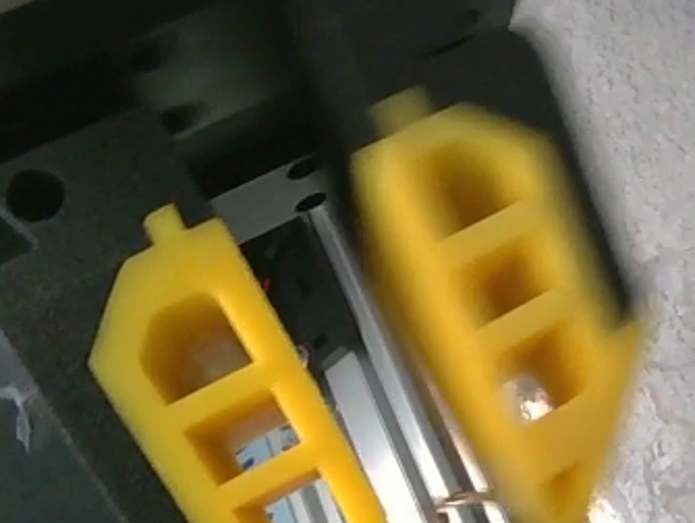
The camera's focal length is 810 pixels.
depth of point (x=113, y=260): 11.0 cm.
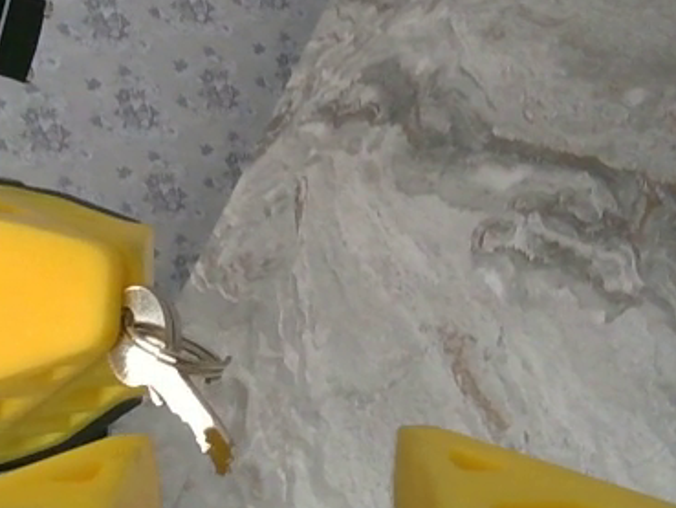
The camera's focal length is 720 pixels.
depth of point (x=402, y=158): 48.3 cm.
